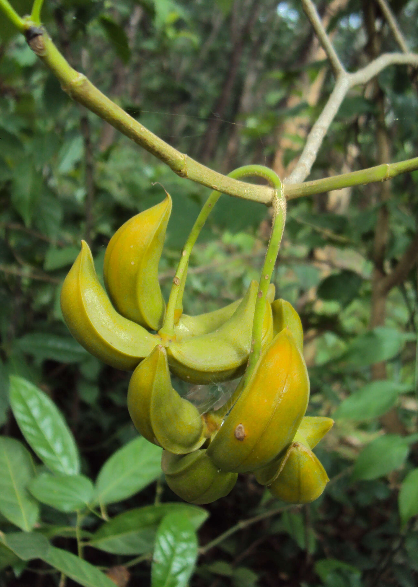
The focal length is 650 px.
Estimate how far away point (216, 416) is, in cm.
25.5
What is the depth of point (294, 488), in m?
0.239
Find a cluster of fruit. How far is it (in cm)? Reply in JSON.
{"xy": [200, 359], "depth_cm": 23.9}
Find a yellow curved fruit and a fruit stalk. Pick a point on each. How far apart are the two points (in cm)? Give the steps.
Yellow curved fruit: pixel (264, 409), depth ≈ 21.4 cm
Fruit stalk: pixel (267, 271), depth ≈ 22.7 cm
Offset across the image ≈ 4.6 cm
Depth offset = 22.7 - 21.4 = 1.3 cm
Total distance = √(offset across the image² + depth offset²) = √(4.6² + 1.3²) = 4.8 cm
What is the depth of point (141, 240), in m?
0.244
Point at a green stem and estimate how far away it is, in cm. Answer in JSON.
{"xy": [131, 124], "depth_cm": 19.5}
